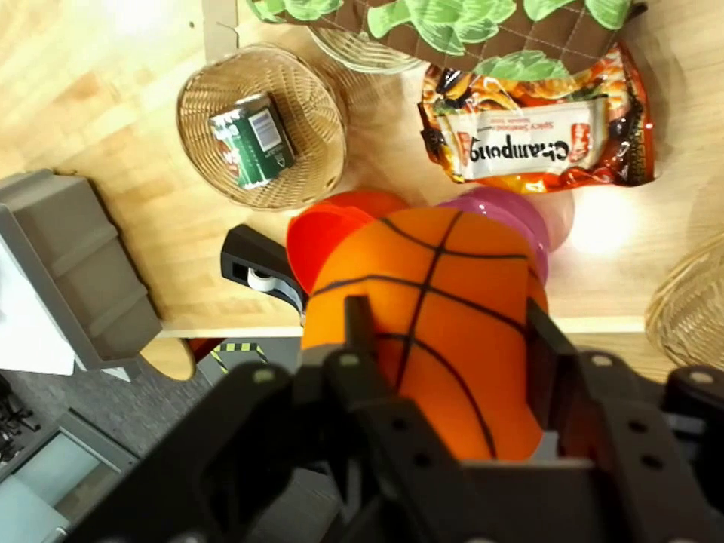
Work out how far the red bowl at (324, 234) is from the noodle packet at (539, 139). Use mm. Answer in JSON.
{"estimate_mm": 256}
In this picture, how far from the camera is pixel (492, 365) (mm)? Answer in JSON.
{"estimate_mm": 147}
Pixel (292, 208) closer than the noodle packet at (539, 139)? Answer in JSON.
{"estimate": false}
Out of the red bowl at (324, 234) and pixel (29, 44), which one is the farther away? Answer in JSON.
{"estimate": "pixel (29, 44)"}
